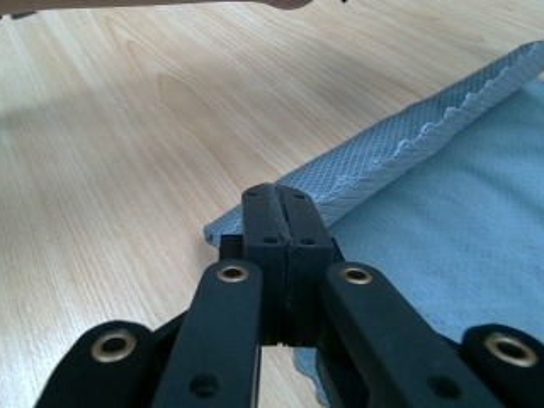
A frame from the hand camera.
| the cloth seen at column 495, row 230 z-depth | 17.9cm. |
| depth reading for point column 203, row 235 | 17.3cm. |
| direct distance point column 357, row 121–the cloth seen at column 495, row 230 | 9.4cm. |
